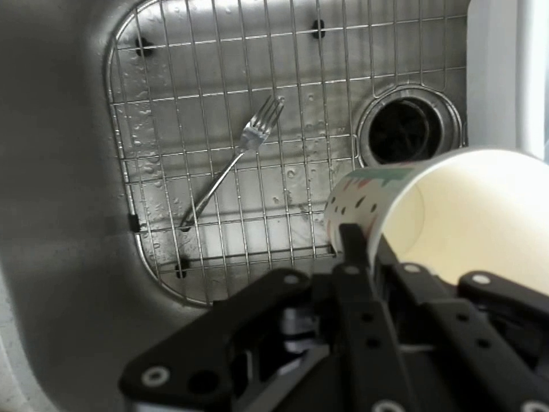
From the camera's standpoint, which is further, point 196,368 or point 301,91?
point 301,91

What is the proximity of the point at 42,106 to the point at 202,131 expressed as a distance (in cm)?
16.5

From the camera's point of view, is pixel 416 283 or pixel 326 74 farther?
pixel 326 74

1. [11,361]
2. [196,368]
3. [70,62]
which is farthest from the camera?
[70,62]

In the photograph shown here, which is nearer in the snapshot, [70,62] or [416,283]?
[416,283]

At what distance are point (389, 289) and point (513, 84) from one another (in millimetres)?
246

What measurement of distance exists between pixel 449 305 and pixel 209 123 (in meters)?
0.409

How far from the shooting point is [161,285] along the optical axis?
1.683 ft

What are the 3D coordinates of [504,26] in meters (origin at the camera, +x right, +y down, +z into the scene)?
(0.177, -0.138, 0.321)

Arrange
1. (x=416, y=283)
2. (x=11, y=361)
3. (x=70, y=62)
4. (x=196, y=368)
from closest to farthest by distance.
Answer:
(x=196, y=368)
(x=416, y=283)
(x=11, y=361)
(x=70, y=62)

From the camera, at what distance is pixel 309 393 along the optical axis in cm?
8.3

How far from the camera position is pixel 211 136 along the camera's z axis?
1.573ft

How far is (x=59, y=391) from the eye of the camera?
326mm

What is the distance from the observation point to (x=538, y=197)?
17.4cm

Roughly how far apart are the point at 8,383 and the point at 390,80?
448 millimetres

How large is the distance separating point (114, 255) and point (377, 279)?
1.269ft

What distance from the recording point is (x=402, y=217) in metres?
0.248

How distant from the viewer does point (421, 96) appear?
47.9 centimetres

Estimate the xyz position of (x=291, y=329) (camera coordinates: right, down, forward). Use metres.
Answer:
(0.005, 0.035, 0.120)

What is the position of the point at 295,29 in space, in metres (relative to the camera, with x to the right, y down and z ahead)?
(0.022, -0.190, 0.451)

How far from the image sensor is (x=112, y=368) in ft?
1.285

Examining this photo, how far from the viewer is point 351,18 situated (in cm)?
45.1

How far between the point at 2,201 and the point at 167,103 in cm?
21.4
